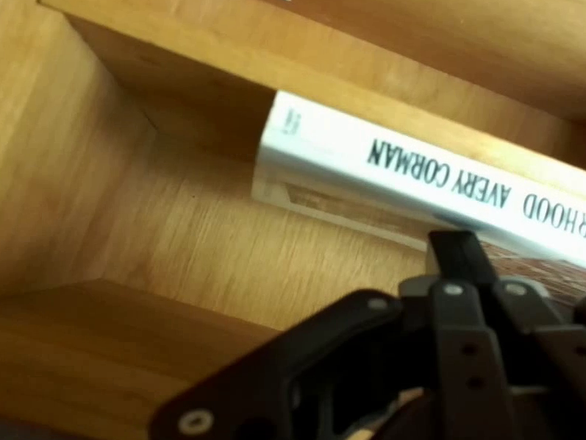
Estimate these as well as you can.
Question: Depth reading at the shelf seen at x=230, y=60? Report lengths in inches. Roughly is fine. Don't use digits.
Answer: Six inches

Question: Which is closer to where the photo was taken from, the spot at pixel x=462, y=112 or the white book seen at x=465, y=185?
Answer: The white book seen at x=465, y=185

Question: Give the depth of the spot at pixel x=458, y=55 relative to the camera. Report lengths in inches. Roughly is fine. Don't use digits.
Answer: Ten inches

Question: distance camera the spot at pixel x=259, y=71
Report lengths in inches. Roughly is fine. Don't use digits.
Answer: Six inches

